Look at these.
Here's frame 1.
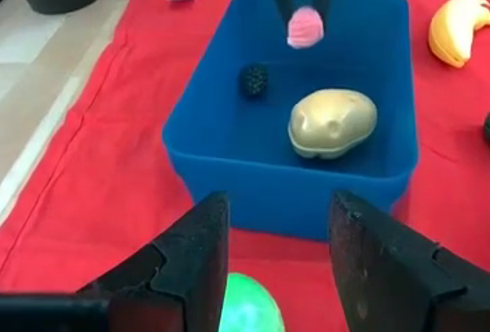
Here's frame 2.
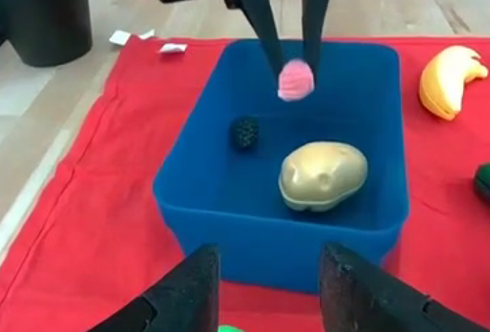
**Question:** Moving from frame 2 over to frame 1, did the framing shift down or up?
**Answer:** down

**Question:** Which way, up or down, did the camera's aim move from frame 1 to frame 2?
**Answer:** up

